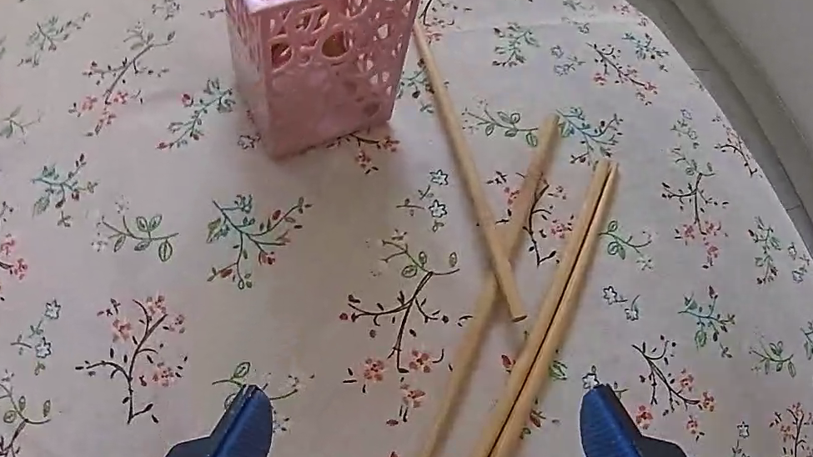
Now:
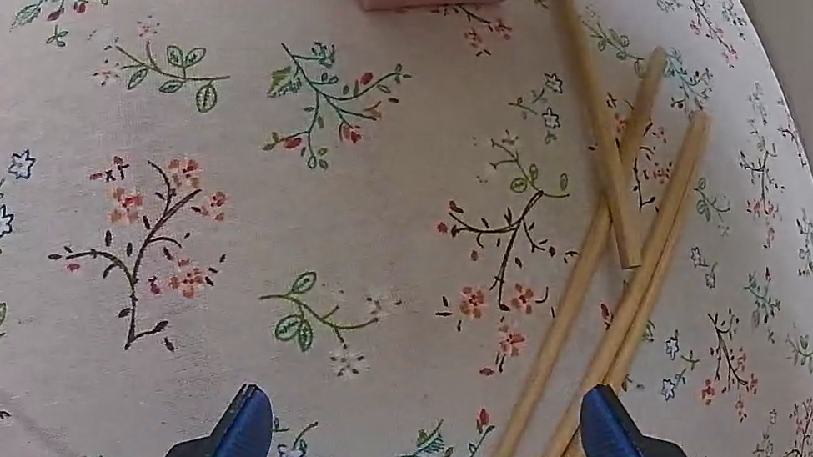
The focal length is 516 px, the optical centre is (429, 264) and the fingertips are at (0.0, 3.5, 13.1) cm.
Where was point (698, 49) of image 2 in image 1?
[604, 99]
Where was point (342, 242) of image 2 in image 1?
[267, 338]
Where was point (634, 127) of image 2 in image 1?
[527, 194]
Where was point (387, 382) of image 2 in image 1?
[309, 435]
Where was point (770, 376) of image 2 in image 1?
[731, 390]
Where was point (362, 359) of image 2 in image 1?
[288, 419]
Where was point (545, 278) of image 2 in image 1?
[440, 342]
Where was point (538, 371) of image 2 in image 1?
[441, 417]
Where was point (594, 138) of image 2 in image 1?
[477, 218]
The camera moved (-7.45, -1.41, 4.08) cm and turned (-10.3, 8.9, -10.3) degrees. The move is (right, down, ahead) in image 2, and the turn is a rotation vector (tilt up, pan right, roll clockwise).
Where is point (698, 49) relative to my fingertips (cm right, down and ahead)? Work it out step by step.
Match in image 1: (604, 99)
Lens distortion: too large to triangulate
Estimated depth ≈ 26.3 cm
Right of the camera ≈ 16.4 cm
Down from the camera ≈ -13.1 cm
From the fingertips = (right, down, depth) − fingertips = (16.4, -13.1, 26.3) − (0.0, 3.5, 13.1) = (16.4, -16.6, 13.2) cm
If I closed now, would that point be between the fingertips? no
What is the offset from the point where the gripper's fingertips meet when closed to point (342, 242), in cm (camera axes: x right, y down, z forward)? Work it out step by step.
Match in image 1: (267, 338)
Lens distortion: small
With the camera's turn undone = (267, 338) rotated by (10.3, -8.9, 10.3) degrees = (172, 207)
Parallax in x = 172 − 342 = -170 px
Pixels from centre = 172 − 429 = -257 px
Depth = (focal length × move right − pixels from centre × move ahead) ÷ parallax = (516 × (-7.45) − (-257) × 4.08) ÷ (-170) = (-3844.2 − (-1048.56)) ÷ (-170) = -2795.64 ÷ (-170) = 16.4 cm
Right of the camera = (x − centre x) × depth ÷ focal length = (342 − 429) × 16.4 ÷ 516 = -2.8 cm
Down from the camera = (y − centre y) × depth ÷ focal length = (242 − 264) × 16.4 ÷ 516 = -0.7 cm
From the fingertips = (right, down, depth) − fingertips = (-2.8, -0.7, 16.4) − (0.0, 3.5, 13.1) = (-2.8, -4.2, 3.3) cm
If I closed now, would that point be between the fingertips? no
